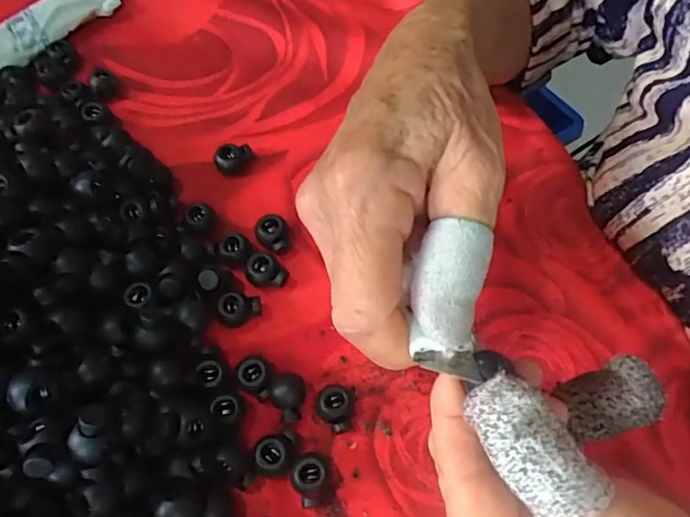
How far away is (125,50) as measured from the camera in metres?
0.315

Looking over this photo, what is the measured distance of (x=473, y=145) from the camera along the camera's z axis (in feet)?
0.532

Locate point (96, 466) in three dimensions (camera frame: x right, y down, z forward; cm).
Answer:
(-8.1, 6.8, 17.3)

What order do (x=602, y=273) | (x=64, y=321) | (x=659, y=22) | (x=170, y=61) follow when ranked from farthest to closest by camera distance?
(x=170, y=61) → (x=602, y=273) → (x=659, y=22) → (x=64, y=321)

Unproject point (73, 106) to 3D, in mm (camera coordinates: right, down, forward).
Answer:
(-144, -80, 280)

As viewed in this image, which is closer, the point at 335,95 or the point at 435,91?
the point at 435,91

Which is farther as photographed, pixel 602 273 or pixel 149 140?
pixel 149 140

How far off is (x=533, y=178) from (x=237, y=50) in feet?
0.605

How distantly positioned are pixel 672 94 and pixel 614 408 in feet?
0.430

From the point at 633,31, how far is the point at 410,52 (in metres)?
0.160

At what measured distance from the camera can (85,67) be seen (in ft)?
1.004

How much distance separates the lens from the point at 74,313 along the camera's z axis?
19.9cm

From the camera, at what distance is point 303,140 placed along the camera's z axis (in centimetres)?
28.3

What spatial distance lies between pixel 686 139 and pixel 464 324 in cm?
13.1

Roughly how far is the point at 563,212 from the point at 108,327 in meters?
0.213

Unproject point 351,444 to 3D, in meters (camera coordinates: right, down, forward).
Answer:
(0.003, 0.076, 0.215)

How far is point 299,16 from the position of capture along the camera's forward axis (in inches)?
12.51

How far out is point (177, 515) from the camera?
0.593 feet

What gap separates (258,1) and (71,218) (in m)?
0.186

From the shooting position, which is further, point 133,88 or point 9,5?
point 9,5

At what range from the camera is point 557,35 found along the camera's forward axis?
0.880 feet

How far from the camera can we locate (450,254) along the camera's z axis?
157mm

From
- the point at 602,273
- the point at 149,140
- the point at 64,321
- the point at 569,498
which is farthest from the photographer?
the point at 149,140
